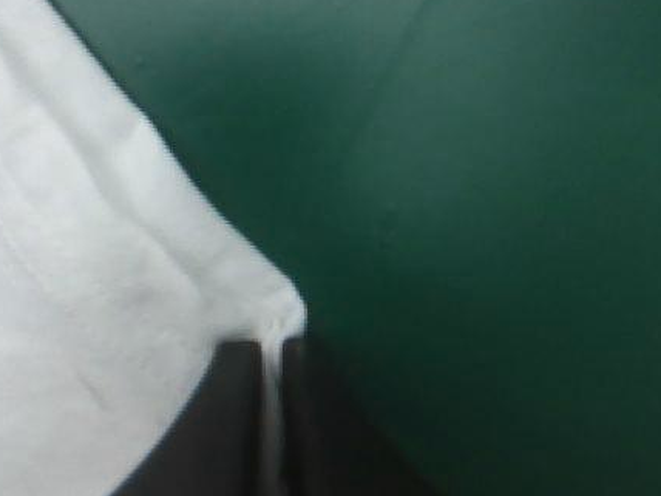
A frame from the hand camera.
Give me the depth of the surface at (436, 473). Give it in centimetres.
Depth: 11.5 centimetres.
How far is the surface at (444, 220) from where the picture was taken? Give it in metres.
0.104 metres or so.
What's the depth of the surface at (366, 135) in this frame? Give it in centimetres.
9.9 centimetres or so.
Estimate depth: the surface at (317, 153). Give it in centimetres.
Close to 10.1 centimetres.
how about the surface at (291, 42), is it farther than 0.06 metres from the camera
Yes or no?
yes
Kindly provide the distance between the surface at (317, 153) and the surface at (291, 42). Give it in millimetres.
Roughly 15 millimetres.
